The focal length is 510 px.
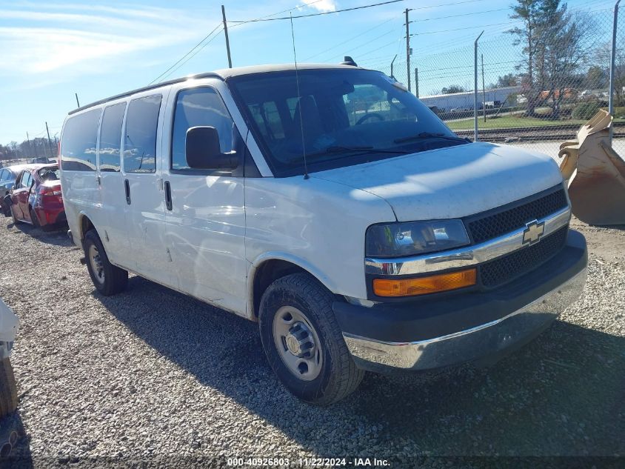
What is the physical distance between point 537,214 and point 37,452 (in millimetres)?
3425

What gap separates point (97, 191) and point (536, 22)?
32.1ft

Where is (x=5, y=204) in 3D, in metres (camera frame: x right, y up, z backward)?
(-8.61, 0.85, -14.36)

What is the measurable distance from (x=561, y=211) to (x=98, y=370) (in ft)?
12.1

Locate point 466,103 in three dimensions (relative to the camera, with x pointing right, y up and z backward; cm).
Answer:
(390, 332, -1296)

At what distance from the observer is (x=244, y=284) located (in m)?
3.54

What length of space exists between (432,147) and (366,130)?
49 cm

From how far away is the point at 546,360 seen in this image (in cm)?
353

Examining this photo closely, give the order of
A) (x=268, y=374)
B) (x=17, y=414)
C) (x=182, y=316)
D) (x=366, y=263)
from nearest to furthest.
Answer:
(x=366, y=263) → (x=17, y=414) → (x=268, y=374) → (x=182, y=316)

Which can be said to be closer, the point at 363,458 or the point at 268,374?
the point at 363,458

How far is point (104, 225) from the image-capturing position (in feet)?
17.9

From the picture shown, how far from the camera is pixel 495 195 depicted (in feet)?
9.34

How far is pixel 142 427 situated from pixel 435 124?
309 centimetres

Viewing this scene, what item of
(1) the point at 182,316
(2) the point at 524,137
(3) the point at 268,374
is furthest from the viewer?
(2) the point at 524,137

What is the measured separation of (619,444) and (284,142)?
101 inches

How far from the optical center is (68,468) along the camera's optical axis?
302 centimetres

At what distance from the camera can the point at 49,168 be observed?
11894 millimetres

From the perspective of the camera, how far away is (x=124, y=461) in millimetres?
3009

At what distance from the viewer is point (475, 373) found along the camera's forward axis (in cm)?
348

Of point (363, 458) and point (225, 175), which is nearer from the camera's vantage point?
point (363, 458)

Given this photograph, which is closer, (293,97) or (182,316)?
(293,97)

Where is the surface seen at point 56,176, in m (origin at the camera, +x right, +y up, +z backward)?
(-5.80, 1.31, -11.61)

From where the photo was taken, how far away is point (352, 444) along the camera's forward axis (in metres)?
2.91
